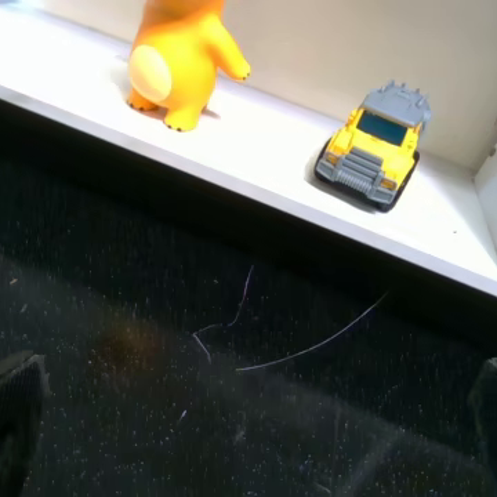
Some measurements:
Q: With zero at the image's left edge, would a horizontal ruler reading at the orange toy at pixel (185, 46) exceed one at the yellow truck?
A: no
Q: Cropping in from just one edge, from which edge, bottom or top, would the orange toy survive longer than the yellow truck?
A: bottom
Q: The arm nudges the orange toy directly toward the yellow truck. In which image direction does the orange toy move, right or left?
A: right
